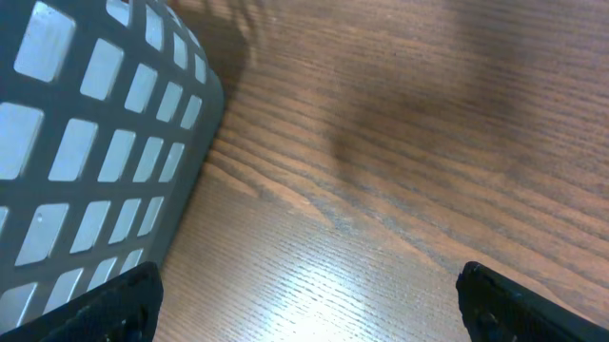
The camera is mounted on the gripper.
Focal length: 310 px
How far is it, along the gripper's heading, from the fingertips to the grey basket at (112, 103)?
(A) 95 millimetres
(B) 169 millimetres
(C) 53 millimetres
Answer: C
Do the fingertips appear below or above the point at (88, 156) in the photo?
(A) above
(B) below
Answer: B
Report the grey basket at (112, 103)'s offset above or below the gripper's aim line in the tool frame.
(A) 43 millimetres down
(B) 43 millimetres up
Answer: B
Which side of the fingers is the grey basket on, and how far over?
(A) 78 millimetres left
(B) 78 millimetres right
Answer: A
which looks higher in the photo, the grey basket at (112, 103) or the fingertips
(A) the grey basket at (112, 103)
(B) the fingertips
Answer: A
